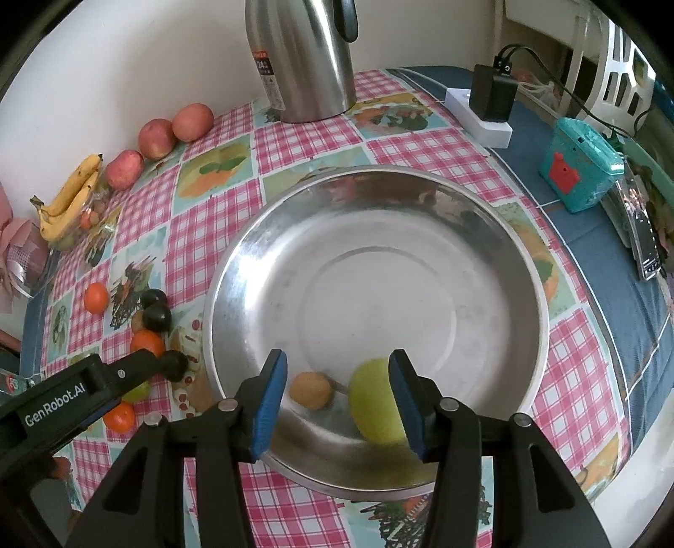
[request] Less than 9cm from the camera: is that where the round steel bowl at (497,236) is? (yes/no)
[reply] No.
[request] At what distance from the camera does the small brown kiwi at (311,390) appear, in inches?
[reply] 5.7in.
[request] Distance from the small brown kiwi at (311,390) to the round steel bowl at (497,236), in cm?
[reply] 16.5cm.
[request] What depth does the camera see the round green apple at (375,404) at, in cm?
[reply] 13.0cm.
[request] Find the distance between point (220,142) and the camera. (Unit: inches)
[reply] 12.1in.
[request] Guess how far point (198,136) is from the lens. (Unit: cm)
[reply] 32.7cm.
